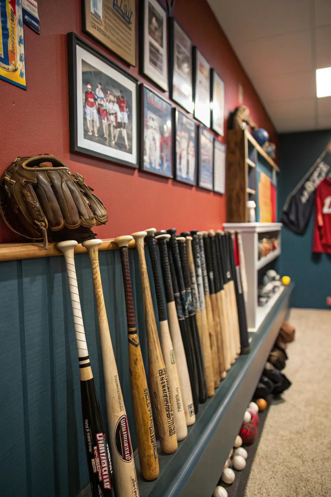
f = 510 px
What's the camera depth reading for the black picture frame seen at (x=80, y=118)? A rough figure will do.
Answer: 6 ft
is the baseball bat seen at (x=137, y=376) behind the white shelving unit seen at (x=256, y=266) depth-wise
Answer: no
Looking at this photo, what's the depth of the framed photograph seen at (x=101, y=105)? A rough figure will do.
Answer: 6 ft
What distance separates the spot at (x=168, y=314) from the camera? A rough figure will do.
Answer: 6 ft
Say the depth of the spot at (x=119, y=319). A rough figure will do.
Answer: 6 ft
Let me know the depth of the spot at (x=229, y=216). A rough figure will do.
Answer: 12 ft
